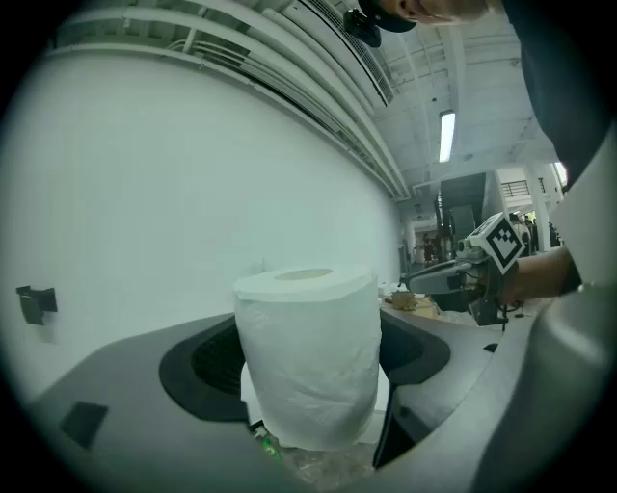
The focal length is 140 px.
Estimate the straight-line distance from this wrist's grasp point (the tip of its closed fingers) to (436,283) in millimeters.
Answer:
178

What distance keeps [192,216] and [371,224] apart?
92.47 inches

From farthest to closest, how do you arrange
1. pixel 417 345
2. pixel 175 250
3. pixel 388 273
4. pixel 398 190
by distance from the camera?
1. pixel 398 190
2. pixel 388 273
3. pixel 175 250
4. pixel 417 345

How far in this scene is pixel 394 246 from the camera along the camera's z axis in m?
3.586

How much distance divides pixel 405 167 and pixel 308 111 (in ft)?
8.442

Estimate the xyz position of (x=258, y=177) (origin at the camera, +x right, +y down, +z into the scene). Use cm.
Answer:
(-32.3, -43.9, 86.1)

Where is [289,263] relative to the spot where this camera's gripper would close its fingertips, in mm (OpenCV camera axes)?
(-140, 69, 875)

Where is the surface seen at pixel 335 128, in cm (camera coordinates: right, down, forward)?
(32.1, -145.2, 150.2)

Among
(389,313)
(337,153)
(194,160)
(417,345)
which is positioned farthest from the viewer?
(337,153)

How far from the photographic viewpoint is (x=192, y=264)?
1.833 feet

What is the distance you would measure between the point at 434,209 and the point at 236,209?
20.182ft

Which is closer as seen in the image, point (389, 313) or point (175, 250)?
point (389, 313)

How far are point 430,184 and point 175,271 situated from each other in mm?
5016

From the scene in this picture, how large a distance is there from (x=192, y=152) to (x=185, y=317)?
0.818 m

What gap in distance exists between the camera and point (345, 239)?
1.592m

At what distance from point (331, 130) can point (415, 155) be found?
80.29 inches

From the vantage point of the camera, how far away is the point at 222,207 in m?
0.686

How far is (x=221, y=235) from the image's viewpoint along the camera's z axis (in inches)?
26.50

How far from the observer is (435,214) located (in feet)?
14.235

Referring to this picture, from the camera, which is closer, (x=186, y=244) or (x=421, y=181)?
(x=186, y=244)

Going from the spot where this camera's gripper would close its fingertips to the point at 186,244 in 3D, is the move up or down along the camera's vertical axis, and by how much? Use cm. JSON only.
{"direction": "up", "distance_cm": 6.0}

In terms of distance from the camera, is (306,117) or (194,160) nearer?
(194,160)

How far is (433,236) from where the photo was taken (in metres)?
4.281

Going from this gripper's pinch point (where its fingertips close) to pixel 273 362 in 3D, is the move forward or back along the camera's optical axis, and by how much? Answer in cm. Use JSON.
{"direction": "back", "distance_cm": 5.7}

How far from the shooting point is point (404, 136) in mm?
1813

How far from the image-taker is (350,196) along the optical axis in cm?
181.6

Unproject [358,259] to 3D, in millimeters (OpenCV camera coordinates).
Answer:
(617, 177, 1769)
